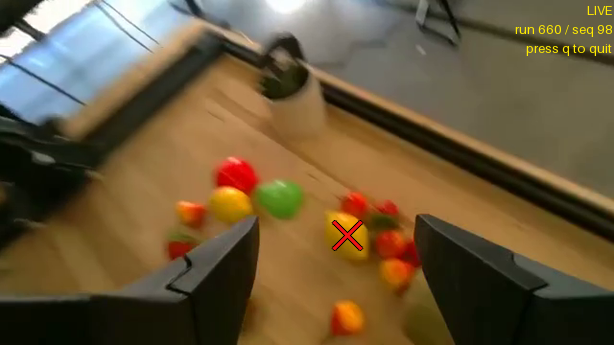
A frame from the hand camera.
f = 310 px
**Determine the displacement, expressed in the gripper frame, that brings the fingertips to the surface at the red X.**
Right: 2.4 cm; down: 11.5 cm; forward: 17.8 cm

